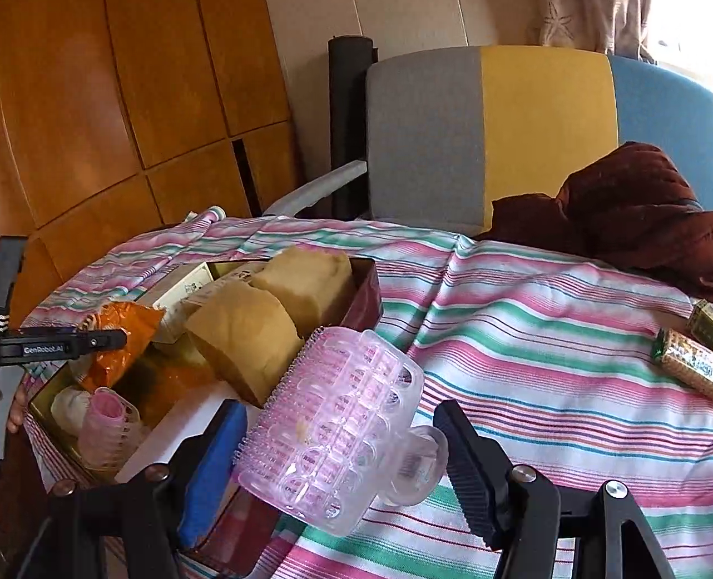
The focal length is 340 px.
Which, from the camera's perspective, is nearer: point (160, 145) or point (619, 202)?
point (619, 202)

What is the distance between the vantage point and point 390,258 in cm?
41.2

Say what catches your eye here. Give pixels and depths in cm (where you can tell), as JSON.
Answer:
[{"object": "biscuit packet", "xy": [696, 367]}, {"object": "clear pink hair roller clip", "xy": [340, 422]}, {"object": "brown garment", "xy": [635, 216]}, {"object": "small green-and-gold box", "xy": [712, 328]}, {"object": "striped cloth", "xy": [534, 367], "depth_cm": 24.2}, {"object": "open box", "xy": [367, 279], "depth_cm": 28.2}]

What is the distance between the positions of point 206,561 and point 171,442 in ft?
0.252

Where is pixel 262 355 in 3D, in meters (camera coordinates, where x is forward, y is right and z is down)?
(0.210, -0.060, 0.042)

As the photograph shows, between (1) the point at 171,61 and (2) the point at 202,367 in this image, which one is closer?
(2) the point at 202,367

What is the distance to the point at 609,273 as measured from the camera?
330mm

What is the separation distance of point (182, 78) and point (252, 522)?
1256 millimetres

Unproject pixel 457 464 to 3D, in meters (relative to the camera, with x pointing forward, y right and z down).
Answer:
(0.088, 0.030, 0.051)

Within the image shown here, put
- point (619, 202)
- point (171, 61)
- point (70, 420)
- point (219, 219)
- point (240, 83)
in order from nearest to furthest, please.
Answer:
point (70, 420)
point (619, 202)
point (219, 219)
point (171, 61)
point (240, 83)

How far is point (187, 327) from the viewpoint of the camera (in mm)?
216

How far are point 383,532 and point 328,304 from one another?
175 millimetres

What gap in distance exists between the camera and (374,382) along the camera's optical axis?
4.09 inches

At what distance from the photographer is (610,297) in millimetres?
298

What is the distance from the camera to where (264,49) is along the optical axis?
1.166m

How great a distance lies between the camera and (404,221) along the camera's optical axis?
1.030 metres

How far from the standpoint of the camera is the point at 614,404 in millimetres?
195

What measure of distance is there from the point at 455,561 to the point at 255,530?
0.357 ft
